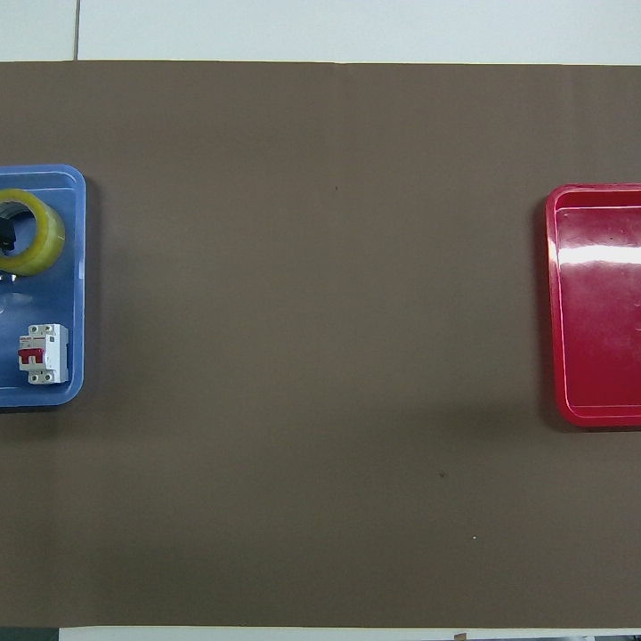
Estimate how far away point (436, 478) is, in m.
0.837
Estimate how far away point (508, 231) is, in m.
0.874
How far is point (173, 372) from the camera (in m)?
0.851
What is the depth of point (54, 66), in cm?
89.3
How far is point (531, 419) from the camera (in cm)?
84.2
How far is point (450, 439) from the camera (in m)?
0.840
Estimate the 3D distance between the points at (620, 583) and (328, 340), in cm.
50.7
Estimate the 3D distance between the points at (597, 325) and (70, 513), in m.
0.764
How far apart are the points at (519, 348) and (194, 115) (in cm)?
57.3
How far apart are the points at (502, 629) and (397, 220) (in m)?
0.575
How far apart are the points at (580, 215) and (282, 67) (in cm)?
48.1
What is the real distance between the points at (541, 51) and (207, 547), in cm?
85.7
